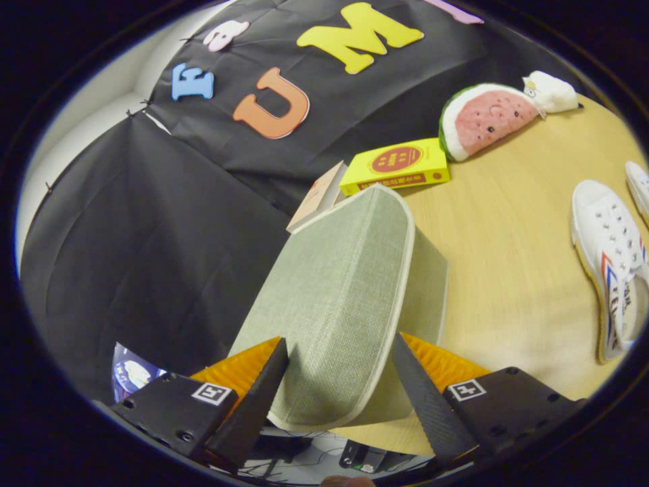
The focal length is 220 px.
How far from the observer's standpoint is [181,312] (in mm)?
740

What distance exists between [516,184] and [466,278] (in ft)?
0.724

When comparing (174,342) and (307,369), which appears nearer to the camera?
(307,369)

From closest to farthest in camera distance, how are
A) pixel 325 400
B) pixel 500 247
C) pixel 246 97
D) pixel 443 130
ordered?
pixel 325 400, pixel 500 247, pixel 443 130, pixel 246 97

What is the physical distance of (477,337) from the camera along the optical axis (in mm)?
187

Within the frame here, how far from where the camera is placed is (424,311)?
215mm

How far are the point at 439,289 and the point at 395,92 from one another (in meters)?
0.703

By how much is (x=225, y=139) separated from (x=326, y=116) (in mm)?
536

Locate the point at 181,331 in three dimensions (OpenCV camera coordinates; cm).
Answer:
(-63.2, 42.8, 71.4)

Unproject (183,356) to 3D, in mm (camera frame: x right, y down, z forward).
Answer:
(-645, 566, 680)

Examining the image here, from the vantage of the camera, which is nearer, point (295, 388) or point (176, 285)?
point (295, 388)

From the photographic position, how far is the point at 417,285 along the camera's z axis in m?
0.216

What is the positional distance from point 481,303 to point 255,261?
90.4 centimetres

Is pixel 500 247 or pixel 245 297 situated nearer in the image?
pixel 500 247

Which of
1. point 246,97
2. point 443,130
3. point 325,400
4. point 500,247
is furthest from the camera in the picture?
point 246,97

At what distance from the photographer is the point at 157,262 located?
0.732 m

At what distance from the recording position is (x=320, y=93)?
60.6cm

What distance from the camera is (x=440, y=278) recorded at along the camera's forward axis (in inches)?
10.25

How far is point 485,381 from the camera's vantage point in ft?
0.178

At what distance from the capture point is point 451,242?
315mm

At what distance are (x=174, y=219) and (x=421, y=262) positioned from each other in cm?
98.6

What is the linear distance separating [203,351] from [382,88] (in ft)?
4.482

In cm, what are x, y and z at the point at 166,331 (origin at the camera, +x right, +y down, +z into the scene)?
(-69.8, 42.7, 67.6)
